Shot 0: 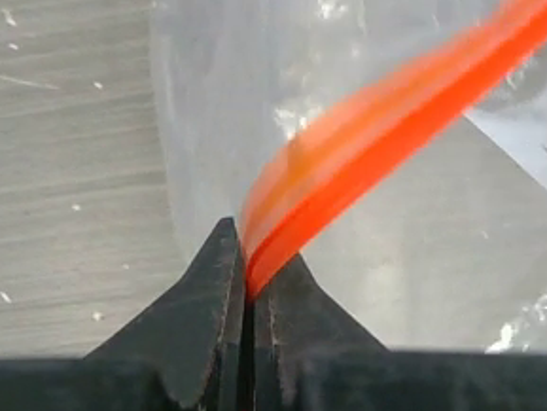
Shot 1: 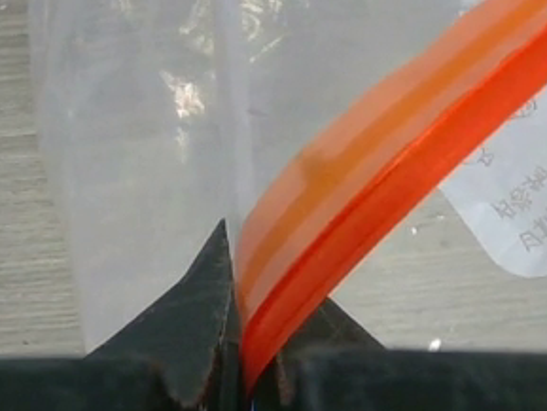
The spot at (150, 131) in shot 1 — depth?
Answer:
13.4 inches.
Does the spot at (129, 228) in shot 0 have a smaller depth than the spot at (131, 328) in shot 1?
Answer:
No.
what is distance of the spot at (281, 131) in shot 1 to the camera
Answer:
13.3 inches.
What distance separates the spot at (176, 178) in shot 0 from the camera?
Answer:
17.1 inches.
